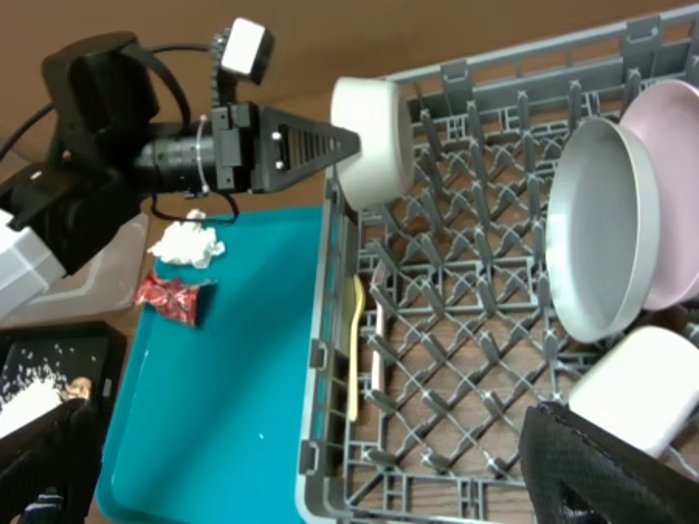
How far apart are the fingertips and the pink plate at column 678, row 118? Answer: Roughly 0.438 meters.
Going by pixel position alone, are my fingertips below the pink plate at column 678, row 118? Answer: Yes.
